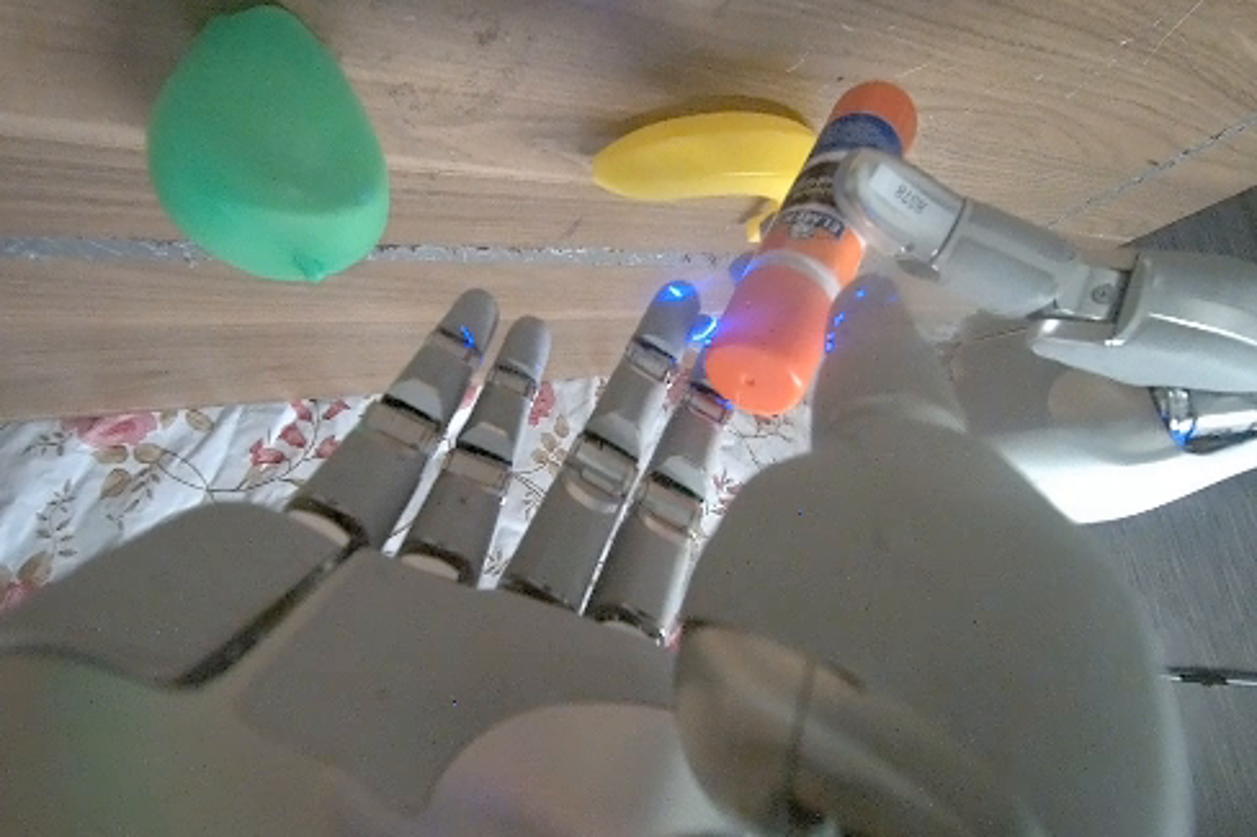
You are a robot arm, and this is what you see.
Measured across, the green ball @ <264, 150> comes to 6.6 centimeters.
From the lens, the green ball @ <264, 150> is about 17.0 centimeters away.
